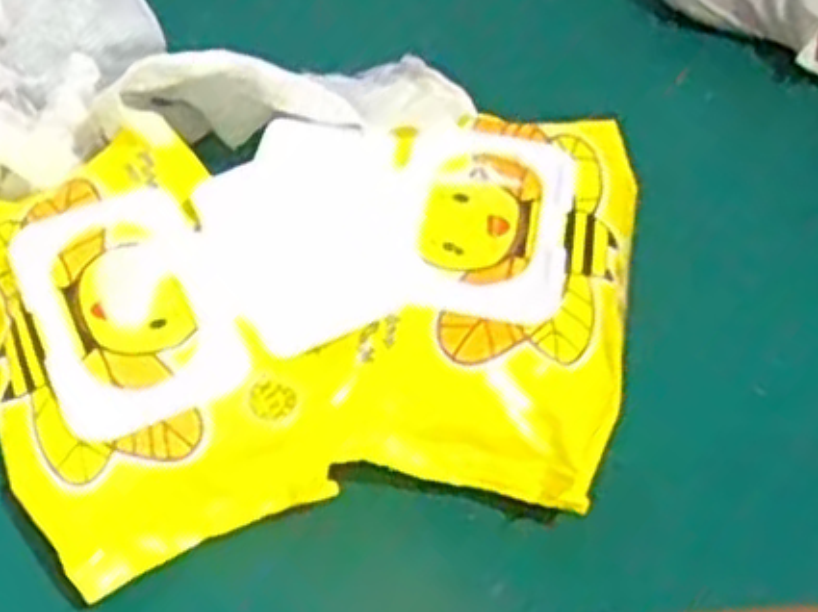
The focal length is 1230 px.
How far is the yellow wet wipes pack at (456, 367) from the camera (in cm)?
44.3
